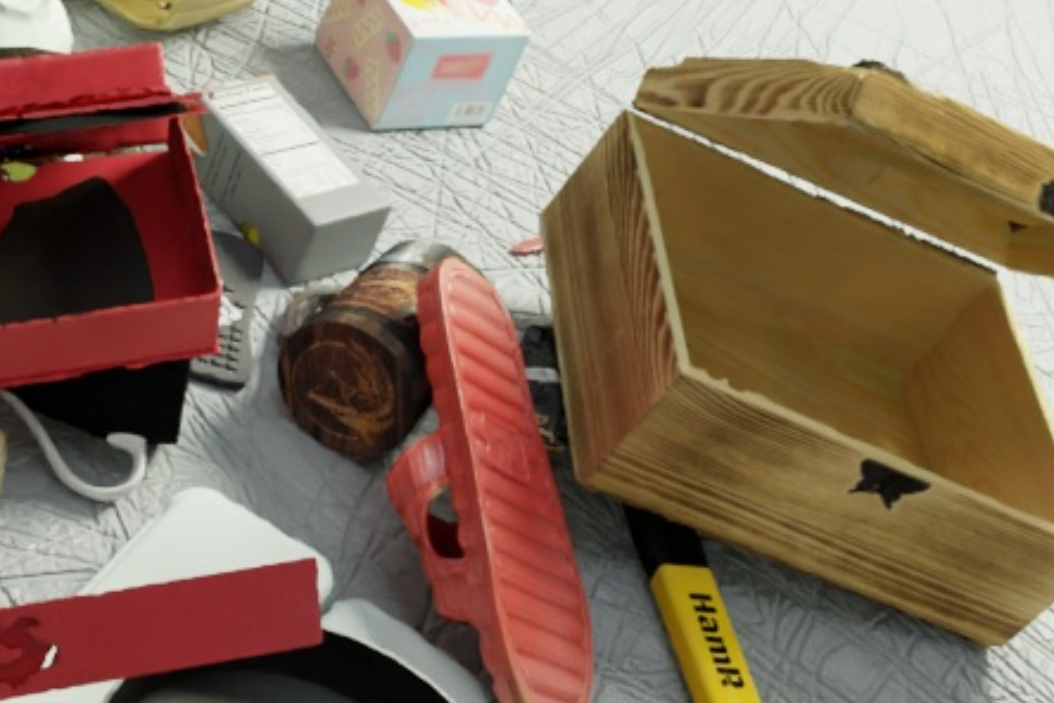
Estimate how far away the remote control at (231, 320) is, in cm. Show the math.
Edge pixels: (241, 234), (218, 390)
Real size parallel to the image plane ≈ 8.7 cm
Size in pixels = √((241 - 218)² + (390 - 234)²) = 158 px
Focal length ≈ 2180 px
Distance = focal length × real size / size in pixels = 2180 × 8.7 / 158 = 120.0 cm
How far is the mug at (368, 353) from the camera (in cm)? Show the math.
Edge pixels: (382, 253), (380, 462)
Real size parallel to the image plane ≈ 11.3 cm
Size in pixels = √((382 - 380)² + (462 - 253)²) = 209 px
Distance = focal length × real size / size in pixels = 2180 × 11.3 / 209 = 117.9 cm
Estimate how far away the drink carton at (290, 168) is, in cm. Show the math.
Edge pixels: (204, 94), (367, 261)
Real size parallel to the image plane ≈ 13.6 cm
Size in pixels = √((367 - 204)² + (261 - 94)²) = 233 px
Distance = focal length × real size / size in pixels = 2180 × 13.6 / 233 = 127.2 cm
